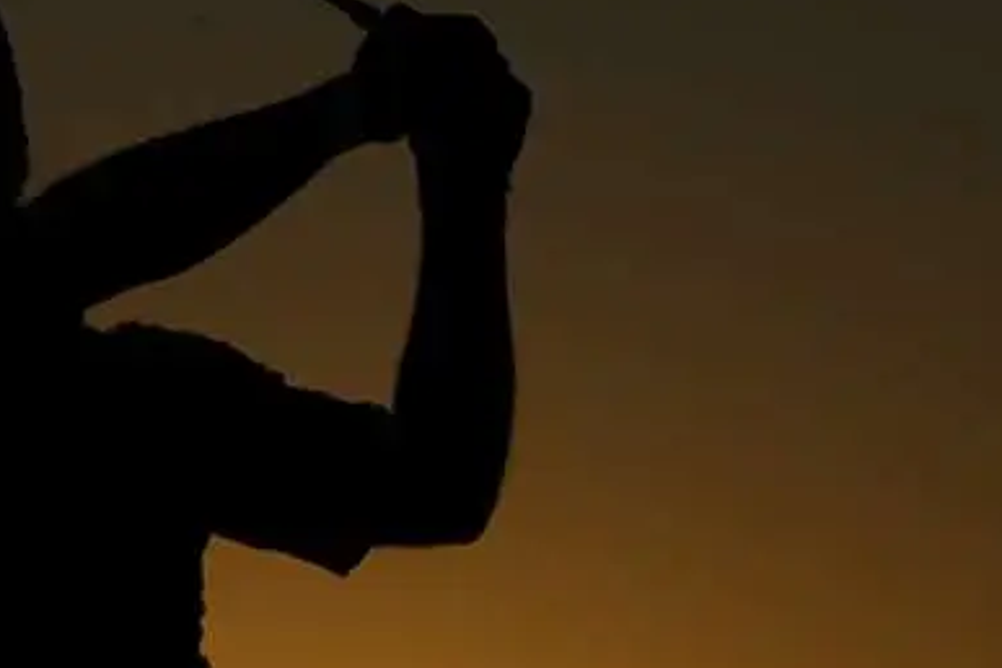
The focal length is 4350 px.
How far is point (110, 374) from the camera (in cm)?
345.0
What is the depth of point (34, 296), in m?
3.50
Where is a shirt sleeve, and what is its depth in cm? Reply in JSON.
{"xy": [273, 451], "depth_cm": 341.1}
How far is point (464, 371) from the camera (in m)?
3.36
